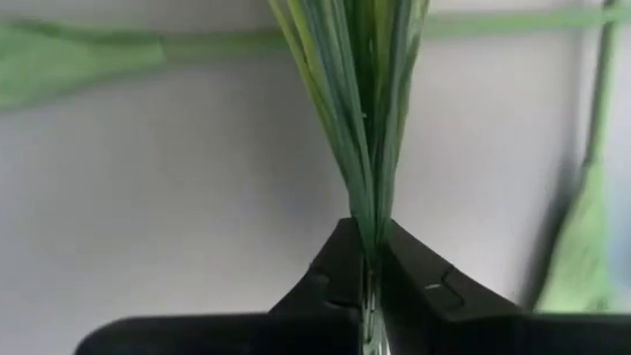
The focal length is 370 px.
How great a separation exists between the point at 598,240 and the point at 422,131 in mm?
78

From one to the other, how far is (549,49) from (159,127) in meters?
0.118

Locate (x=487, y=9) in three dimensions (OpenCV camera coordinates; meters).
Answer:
(0.050, -0.049, 0.104)

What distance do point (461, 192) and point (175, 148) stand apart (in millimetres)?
88

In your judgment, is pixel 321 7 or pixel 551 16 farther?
pixel 551 16

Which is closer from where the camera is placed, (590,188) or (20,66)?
(20,66)

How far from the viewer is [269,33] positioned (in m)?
0.093

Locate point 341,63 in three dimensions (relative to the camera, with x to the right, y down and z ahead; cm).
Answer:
(0.6, -2.7, 8.6)

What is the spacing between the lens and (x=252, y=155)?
10.1 centimetres

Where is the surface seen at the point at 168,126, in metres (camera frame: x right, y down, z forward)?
(-0.037, -0.013, 0.095)

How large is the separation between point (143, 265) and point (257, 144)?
46 mm

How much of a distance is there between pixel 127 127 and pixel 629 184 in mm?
172

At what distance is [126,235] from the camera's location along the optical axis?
0.328 feet

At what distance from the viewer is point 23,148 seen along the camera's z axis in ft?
0.293

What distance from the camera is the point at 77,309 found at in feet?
0.336

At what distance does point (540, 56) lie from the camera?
112 millimetres

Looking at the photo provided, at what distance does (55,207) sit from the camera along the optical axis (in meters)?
0.094

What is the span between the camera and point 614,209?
0.136 meters

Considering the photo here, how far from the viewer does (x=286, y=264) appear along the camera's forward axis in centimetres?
11.2

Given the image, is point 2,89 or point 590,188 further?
point 590,188

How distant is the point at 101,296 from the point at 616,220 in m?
0.180
